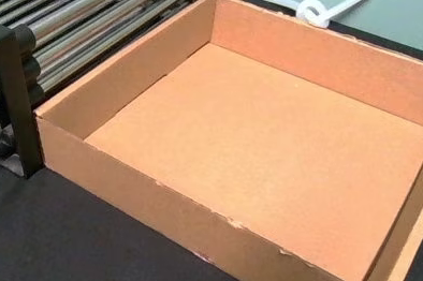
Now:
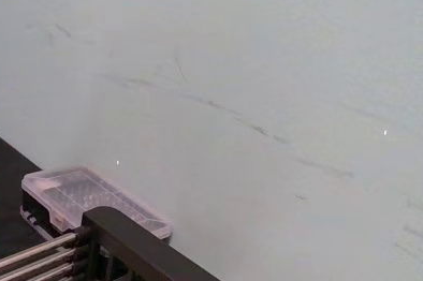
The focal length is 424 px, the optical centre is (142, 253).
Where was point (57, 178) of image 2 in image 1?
out of view
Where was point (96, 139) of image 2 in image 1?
out of view
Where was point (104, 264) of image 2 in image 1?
out of view
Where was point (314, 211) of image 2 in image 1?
out of view
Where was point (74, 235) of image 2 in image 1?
out of view
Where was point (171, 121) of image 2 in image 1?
out of view
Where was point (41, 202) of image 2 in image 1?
out of view
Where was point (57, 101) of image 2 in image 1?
out of view
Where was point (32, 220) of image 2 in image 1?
out of view
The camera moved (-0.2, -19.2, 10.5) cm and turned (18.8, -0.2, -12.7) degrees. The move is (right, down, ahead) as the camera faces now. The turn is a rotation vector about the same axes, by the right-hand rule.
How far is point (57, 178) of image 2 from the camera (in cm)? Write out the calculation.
In image 1: out of view, so can't triangulate
Depth ≈ 48.5 cm
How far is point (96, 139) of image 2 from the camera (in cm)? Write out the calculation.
In image 1: out of view, so can't triangulate
Depth ≈ 50.8 cm
